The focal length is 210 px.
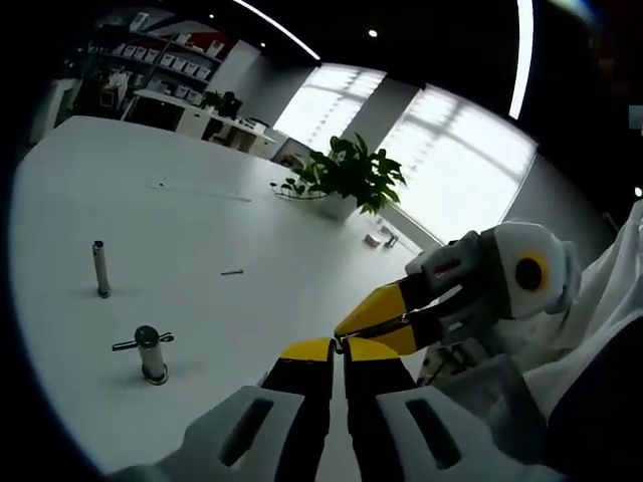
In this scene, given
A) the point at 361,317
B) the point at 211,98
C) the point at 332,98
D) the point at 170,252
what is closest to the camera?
the point at 361,317

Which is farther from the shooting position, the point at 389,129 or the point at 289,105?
the point at 289,105

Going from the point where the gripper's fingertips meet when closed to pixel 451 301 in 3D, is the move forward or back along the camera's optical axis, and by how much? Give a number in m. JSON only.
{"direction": "forward", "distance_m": 0.028}

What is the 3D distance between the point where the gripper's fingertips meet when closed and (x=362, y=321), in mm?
19

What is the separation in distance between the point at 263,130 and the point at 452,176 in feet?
10.47

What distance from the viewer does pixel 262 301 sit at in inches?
10.99

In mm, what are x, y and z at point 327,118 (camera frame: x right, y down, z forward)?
(-135, -2111, 3090)

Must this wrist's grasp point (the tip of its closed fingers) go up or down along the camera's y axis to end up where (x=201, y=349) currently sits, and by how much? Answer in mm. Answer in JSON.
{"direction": "down", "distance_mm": 47}

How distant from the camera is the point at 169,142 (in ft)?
1.74

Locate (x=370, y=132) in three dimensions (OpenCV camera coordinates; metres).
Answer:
(0.478, -1.549, 2.575)

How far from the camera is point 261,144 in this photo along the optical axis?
2867mm

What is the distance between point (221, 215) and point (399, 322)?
0.40m

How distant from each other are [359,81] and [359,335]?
3878 mm

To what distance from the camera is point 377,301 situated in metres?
0.13

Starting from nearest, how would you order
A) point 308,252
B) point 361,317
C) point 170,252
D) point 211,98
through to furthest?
point 361,317 → point 170,252 → point 308,252 → point 211,98

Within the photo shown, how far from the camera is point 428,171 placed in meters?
2.25

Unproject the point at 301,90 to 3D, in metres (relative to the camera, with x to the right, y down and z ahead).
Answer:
(-0.673, -3.137, 3.433)

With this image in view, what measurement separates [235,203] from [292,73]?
4984 millimetres

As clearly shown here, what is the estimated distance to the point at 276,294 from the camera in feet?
1.02

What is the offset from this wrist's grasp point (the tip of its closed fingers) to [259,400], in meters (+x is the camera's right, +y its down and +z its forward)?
(-0.028, -0.009, -0.064)

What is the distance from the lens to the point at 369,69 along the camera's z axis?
2.58 metres

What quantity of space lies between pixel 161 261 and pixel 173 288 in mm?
48

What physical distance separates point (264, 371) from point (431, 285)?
0.613 feet

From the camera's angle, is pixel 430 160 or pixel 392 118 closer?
pixel 430 160

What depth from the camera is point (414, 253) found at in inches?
54.50

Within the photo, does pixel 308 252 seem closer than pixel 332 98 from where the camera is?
Yes

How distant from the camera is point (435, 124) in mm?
2166
